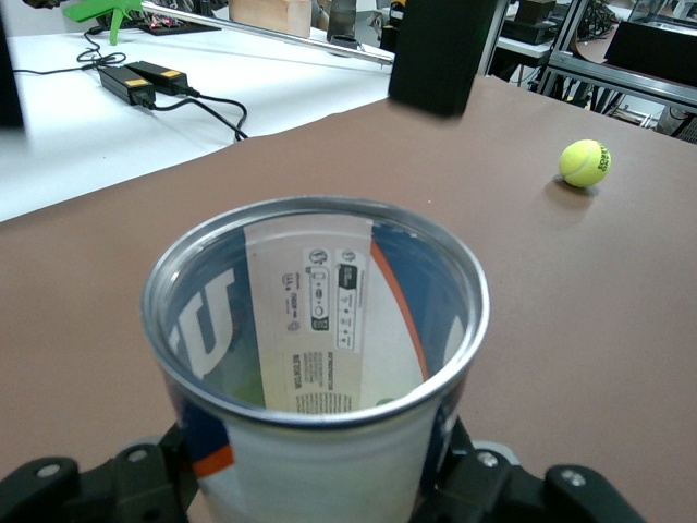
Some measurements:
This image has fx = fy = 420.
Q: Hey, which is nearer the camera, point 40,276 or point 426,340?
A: point 426,340
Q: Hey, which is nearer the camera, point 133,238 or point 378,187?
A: point 133,238
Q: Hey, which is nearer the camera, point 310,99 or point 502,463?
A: point 502,463
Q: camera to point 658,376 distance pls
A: 36.5 cm
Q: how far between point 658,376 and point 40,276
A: 54.6 cm
